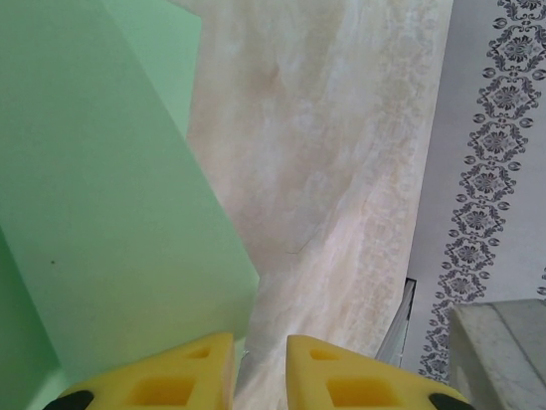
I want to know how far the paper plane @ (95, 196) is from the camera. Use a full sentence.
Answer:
In this image, the depth of the paper plane @ (95, 196) is roughly 7.4 centimeters.
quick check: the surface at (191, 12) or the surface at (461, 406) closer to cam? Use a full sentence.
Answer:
When the surface at (191, 12) and the surface at (461, 406) are compared by distance to the camera, the closer is the surface at (461, 406).
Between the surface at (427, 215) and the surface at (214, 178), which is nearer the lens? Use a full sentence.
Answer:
In the depth comparison of the surface at (214, 178) and the surface at (427, 215), the closer one is the surface at (214, 178).
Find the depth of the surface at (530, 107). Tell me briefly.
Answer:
The camera depth at the surface at (530, 107) is 51.8 centimeters.
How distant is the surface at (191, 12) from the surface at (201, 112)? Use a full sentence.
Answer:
The segment joining the surface at (201, 112) and the surface at (191, 12) has a length of 2.7 centimeters.
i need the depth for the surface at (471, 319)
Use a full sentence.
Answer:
Measured from the camera, the surface at (471, 319) is 9.0 centimeters away.
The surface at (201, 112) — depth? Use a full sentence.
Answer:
The estimated depth of the surface at (201, 112) from the camera is 11.5 centimeters.
